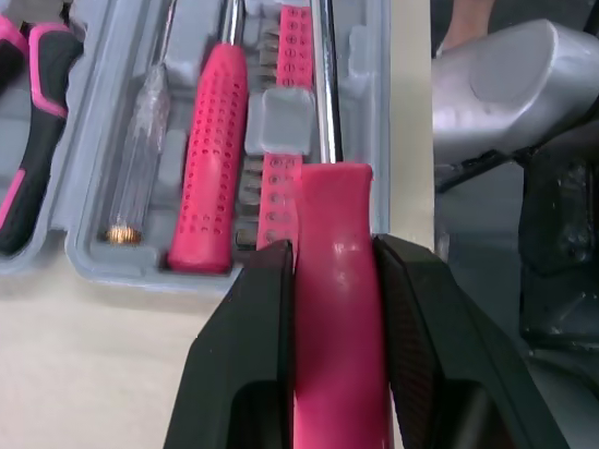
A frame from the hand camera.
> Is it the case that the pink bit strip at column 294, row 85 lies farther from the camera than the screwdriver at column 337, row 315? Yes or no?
Yes
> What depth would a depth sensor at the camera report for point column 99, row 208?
Depth: 16.5 cm.
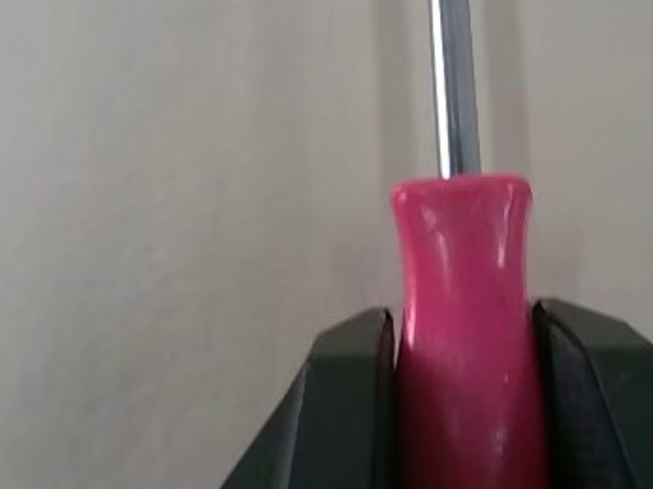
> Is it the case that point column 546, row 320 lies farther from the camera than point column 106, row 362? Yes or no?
No
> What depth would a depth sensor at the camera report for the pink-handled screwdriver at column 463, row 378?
Depth: 7.9 cm.
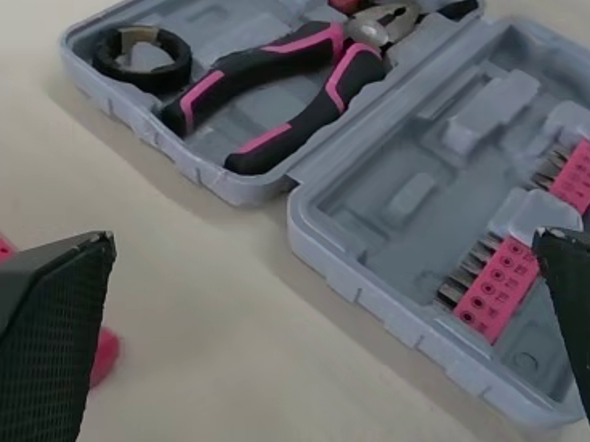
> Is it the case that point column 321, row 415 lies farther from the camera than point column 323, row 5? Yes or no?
No
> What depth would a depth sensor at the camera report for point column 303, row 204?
Depth: 22.5 cm.
